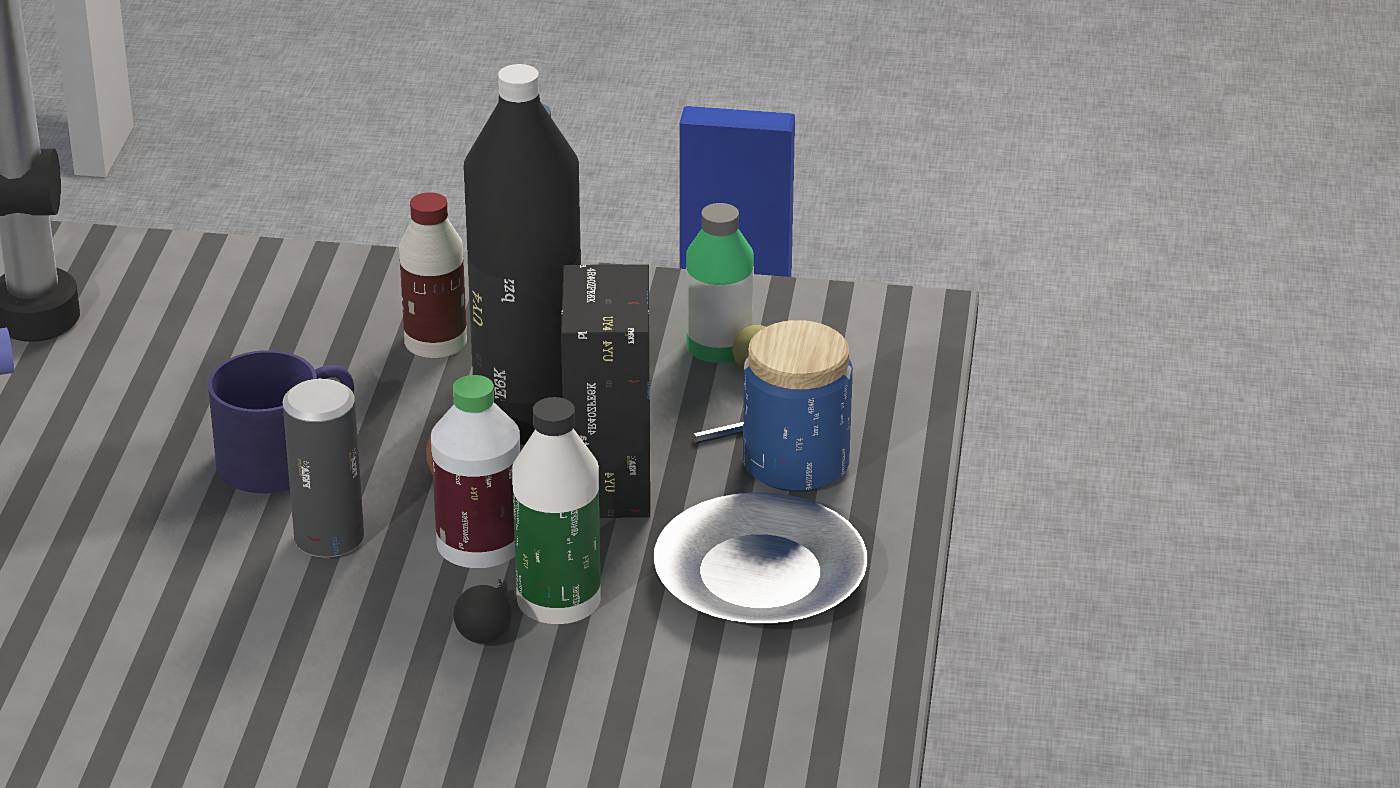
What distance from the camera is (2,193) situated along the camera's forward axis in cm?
264.9

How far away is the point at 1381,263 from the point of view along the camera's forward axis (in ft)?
13.550

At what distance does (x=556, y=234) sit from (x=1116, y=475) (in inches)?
55.10

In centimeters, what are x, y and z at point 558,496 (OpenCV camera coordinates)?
(-10.1, 7.3, 235.4)

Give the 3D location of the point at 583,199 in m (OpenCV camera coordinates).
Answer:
(-0.151, -0.252, 4.250)

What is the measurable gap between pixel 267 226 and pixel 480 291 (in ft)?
5.582

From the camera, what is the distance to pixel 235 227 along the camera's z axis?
4.191 m

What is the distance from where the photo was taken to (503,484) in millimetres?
2440

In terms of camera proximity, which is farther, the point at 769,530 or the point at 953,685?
the point at 953,685

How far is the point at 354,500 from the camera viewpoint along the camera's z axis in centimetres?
246.5

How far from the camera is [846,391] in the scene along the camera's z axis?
8.269 feet

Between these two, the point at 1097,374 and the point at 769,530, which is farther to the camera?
the point at 1097,374

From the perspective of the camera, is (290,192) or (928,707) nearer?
(928,707)

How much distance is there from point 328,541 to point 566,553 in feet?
0.662

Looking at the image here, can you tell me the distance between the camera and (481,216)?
249.8cm

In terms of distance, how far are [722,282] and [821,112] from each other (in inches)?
71.22

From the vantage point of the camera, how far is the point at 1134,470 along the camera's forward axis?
3.766 meters
